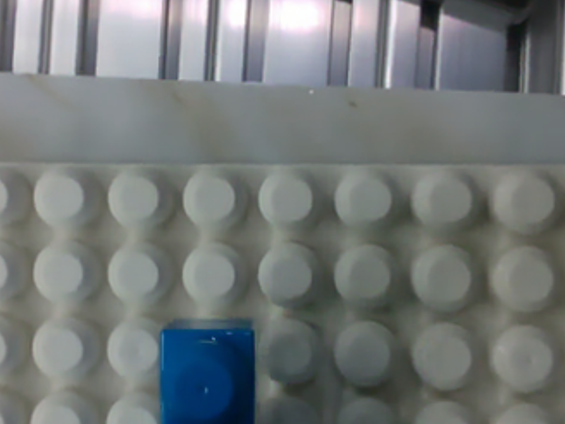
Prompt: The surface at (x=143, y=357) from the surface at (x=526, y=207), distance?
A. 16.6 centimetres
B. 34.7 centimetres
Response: A. 16.6 centimetres

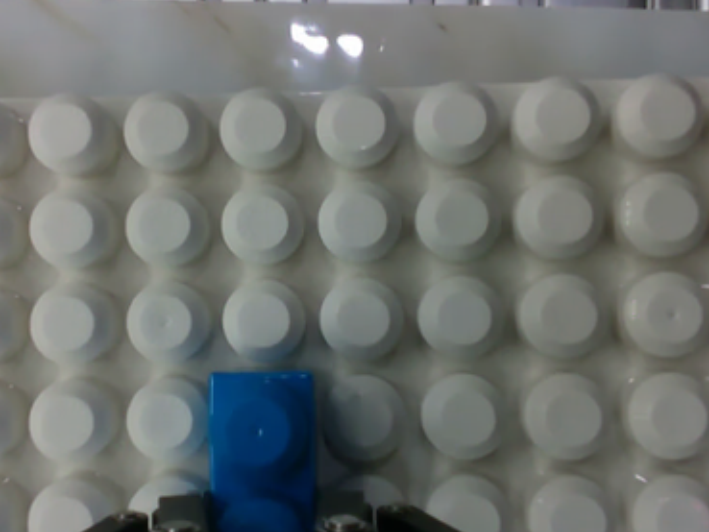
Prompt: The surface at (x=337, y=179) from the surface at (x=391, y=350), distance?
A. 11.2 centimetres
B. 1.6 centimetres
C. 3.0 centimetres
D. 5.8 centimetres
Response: D. 5.8 centimetres

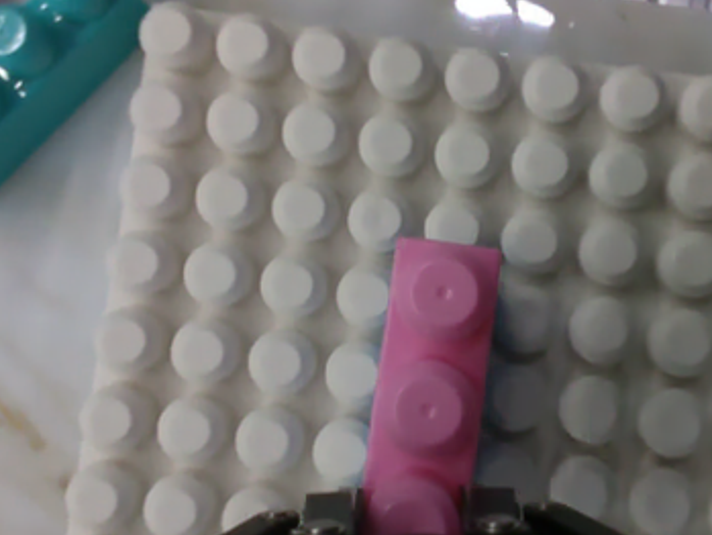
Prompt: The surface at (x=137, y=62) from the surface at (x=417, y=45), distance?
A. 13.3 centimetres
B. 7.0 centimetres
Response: A. 13.3 centimetres

